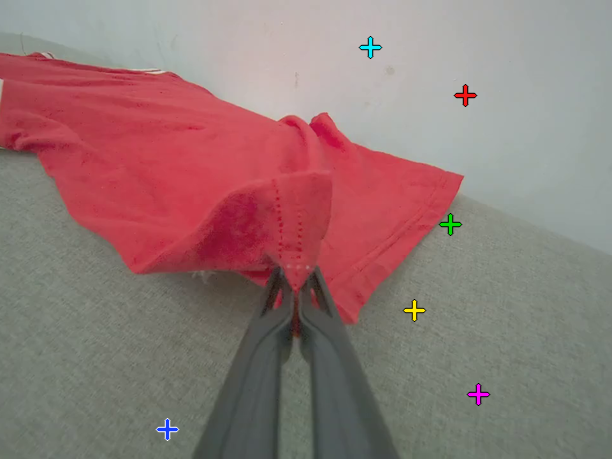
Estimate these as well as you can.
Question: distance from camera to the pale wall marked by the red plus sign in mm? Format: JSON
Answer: {"value_mm": 371}

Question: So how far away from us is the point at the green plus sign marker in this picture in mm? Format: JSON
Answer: {"value_mm": 257}

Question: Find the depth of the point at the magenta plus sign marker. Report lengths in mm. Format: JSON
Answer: {"value_mm": 147}

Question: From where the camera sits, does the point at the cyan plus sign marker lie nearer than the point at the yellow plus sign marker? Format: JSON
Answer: {"value": false}

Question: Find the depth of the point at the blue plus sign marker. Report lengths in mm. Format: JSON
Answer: {"value_mm": 118}

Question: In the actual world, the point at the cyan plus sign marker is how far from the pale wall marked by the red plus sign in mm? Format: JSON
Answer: {"value_mm": 125}

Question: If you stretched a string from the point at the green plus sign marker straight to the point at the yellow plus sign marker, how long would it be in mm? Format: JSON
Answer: {"value_mm": 107}

